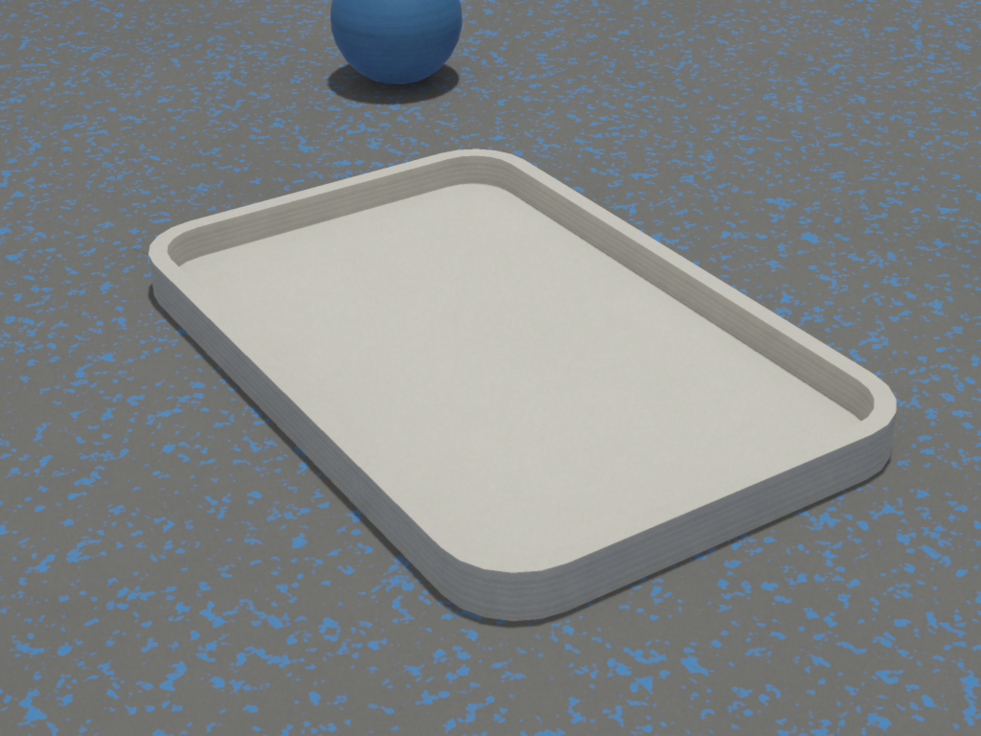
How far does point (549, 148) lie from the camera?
490 mm

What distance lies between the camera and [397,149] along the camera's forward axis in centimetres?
49.0

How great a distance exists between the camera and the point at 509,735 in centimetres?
27.9

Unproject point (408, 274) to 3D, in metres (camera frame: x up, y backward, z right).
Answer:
(0.024, -0.416, -0.021)

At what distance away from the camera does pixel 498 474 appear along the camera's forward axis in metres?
0.34

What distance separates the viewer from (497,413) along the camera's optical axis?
0.36m

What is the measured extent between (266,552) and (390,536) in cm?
2.5

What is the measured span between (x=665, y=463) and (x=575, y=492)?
0.02 m

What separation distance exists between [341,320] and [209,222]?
2.09 inches

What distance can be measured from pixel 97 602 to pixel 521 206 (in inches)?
7.28

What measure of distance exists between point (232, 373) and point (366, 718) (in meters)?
0.12

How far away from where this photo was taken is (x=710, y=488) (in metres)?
0.32

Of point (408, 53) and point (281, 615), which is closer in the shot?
point (281, 615)

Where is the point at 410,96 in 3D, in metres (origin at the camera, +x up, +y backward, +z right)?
(0.088, -0.527, -0.026)

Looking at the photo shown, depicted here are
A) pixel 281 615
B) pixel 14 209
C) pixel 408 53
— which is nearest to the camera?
pixel 281 615

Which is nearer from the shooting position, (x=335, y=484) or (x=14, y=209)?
(x=335, y=484)

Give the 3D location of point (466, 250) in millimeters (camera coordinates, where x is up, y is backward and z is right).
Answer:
(31, -427, -6)

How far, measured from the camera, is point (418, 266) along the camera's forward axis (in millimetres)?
419

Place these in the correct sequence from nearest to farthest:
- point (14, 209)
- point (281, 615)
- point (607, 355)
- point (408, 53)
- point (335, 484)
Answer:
point (281, 615), point (335, 484), point (607, 355), point (14, 209), point (408, 53)

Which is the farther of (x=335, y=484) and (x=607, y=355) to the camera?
(x=607, y=355)

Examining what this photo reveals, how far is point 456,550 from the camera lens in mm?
304

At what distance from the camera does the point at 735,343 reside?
15.14 inches

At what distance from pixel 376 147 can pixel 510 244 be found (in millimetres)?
82
